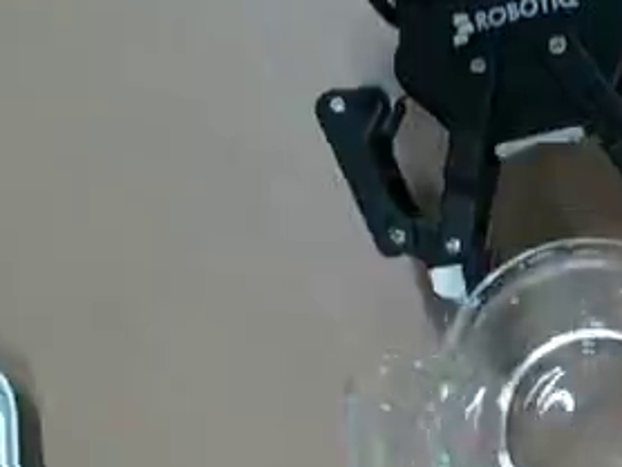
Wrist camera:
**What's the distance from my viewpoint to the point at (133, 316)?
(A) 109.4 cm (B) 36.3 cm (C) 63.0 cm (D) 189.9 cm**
B

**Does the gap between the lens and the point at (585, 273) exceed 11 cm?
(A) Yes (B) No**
A

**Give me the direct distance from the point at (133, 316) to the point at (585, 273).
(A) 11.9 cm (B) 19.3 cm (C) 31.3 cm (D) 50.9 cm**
B

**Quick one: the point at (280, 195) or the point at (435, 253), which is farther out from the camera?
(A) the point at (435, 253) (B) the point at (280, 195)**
B

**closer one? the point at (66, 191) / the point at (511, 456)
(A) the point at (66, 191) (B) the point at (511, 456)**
B

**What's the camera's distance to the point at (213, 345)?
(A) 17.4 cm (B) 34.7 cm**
B

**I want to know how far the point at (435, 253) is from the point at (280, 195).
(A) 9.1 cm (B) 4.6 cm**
A

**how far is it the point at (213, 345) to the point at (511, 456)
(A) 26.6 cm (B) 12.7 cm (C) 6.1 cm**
B

